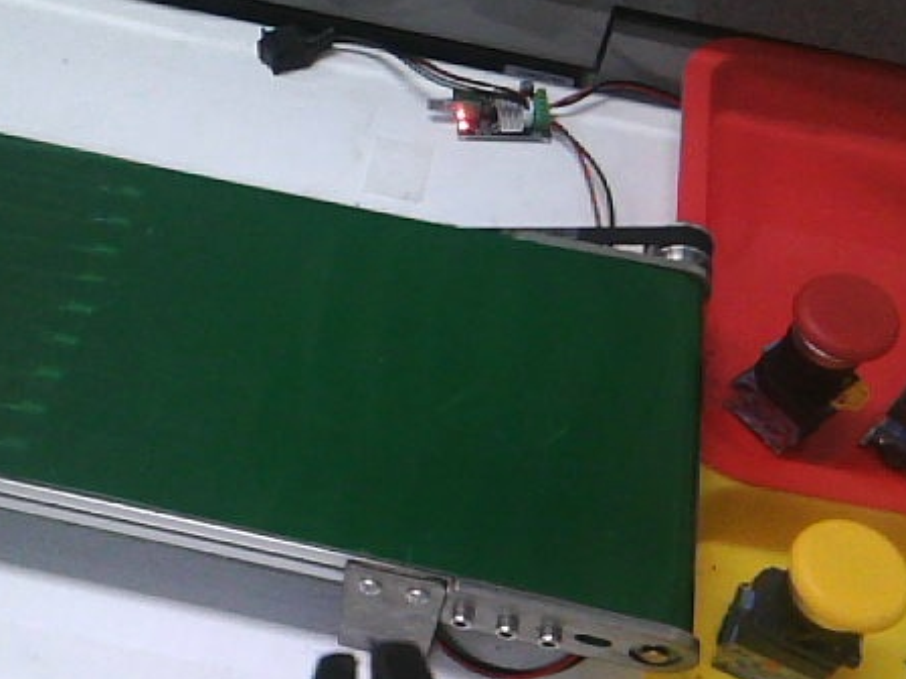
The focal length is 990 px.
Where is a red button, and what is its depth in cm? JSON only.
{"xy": [844, 316], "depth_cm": 36.2}
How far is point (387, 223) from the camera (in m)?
0.39
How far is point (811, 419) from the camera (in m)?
0.40
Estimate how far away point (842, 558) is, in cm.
31.5
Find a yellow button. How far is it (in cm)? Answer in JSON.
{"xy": [848, 574], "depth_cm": 31.2}
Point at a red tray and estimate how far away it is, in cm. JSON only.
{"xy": [826, 164], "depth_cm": 51.2}
